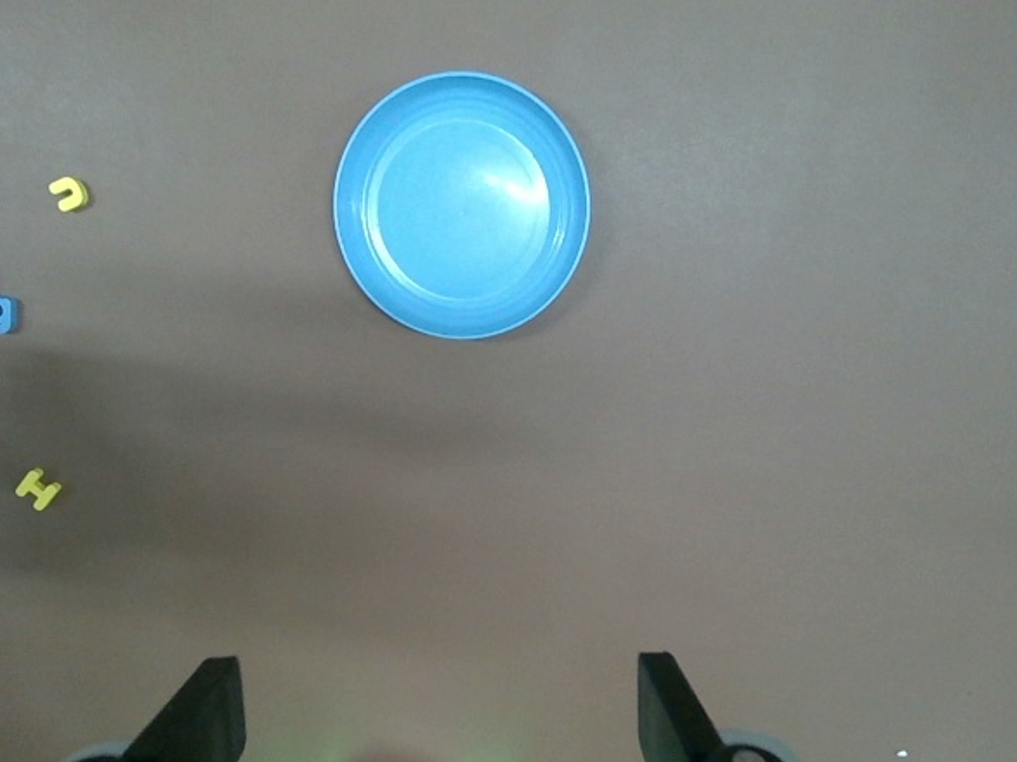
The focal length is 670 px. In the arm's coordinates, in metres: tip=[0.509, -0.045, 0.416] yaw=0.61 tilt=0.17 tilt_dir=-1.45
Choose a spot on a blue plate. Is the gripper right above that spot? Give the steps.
Blue plate: pixel (460, 177)
Spot straight below the gripper: (507, 359)
Error right in the picture: about -0.036 m
Error up in the picture: about 0.144 m
Picture right, in the arm's axes = (cos(yaw), sin(yaw)) = (cos(0.61), sin(0.61)) = (0.820, 0.573)
Picture up, in the arm's axes = (-sin(yaw), cos(yaw)) = (-0.573, 0.820)
Move = error right * picture right + error up * picture up = -0.036 * (0.820, 0.573) + 0.144 * (-0.573, 0.820) = (-0.112, 0.097) m
Target = tip + move = (0.509, -0.045) + (-0.112, 0.097) = (0.397, 0.052) m
Distance to move = sqrt((-0.112)^2 + 0.097^2) = 0.148 m
Lined up (within 0.02 m)? 0.148 >= 0.02, so no
